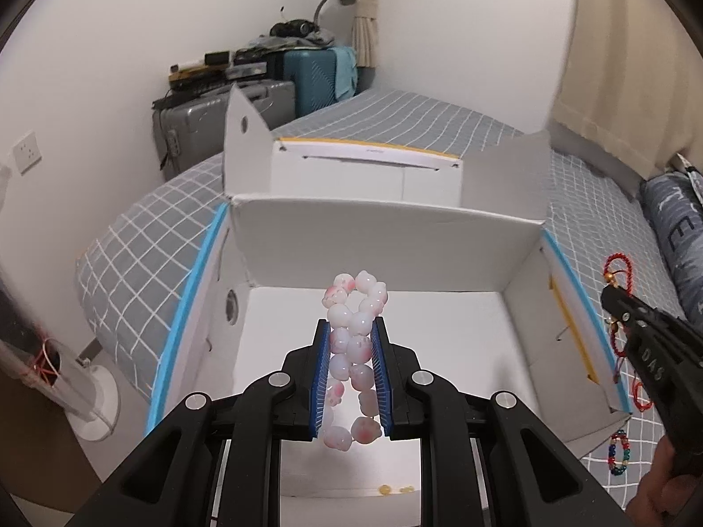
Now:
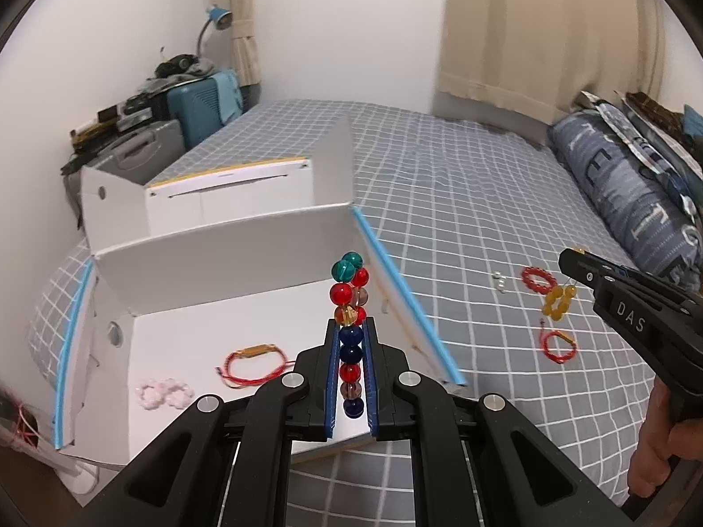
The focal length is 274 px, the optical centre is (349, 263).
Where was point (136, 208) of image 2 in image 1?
[265, 159]
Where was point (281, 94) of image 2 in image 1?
[396, 84]
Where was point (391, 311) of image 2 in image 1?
[572, 339]
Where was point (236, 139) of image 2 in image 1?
[354, 118]
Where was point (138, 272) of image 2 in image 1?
[289, 234]
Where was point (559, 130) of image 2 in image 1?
[652, 186]
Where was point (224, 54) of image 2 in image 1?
[343, 31]
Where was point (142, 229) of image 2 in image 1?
[266, 184]
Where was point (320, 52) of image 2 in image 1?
[444, 52]
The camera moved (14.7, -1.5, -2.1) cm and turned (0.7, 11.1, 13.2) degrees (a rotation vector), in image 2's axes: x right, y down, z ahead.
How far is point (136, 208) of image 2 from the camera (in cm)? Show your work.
Same point in image 1: (265, 159)
Lens distortion: too large to triangulate
Depth by eye ≈ 36.5 cm
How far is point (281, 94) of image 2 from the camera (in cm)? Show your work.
Same point in image 1: (396, 84)
Lens distortion: too large to triangulate
Depth by eye ≈ 111.7 cm
